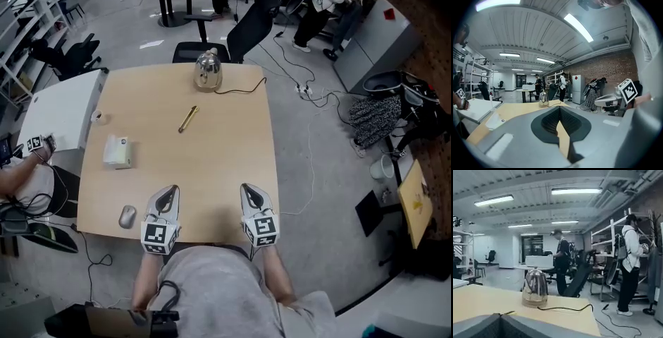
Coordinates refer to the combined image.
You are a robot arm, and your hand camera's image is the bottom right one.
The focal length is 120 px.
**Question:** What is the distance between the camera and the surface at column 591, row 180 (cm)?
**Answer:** 297.0 centimetres

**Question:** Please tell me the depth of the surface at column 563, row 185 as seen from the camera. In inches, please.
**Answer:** 121.8 inches

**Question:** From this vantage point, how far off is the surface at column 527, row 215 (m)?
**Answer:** 4.681 metres

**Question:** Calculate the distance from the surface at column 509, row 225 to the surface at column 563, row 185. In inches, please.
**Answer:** 115.7 inches

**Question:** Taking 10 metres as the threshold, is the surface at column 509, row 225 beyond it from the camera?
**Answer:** No

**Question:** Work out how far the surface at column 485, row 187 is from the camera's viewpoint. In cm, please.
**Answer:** 234.4 centimetres

